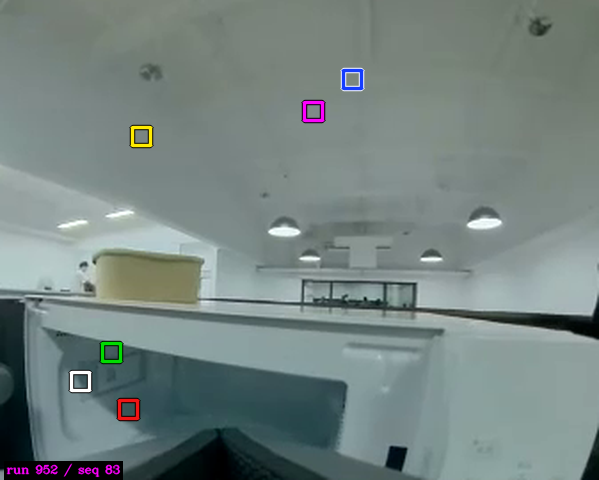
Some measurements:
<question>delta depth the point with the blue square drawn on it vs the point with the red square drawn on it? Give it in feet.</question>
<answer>Approx. 9.4 feet</answer>
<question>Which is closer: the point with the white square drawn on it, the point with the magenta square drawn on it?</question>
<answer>The point with the white square drawn on it</answer>
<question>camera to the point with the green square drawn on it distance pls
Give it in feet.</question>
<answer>Approx. 1.0 feet</answer>
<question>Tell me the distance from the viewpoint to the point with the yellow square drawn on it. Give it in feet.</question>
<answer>Approx. 9.5 feet</answer>
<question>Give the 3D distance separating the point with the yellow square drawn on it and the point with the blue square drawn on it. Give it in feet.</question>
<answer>Approx. 8.5 feet</answer>
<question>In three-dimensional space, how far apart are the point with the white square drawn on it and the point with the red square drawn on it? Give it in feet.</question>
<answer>Approx. 0.3 feet</answer>
